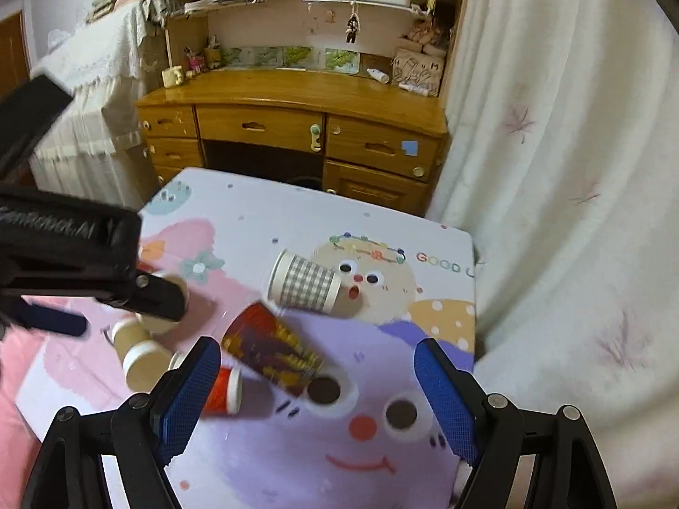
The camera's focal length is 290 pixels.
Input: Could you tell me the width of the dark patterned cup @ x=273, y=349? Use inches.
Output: 2.9 in
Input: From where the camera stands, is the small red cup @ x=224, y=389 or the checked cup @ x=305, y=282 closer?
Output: the small red cup
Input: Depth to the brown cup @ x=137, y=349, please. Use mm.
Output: 318 mm
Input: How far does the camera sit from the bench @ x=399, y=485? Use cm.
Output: 28.7 cm
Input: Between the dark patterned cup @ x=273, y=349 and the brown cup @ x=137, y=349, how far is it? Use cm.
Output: 18.4 cm
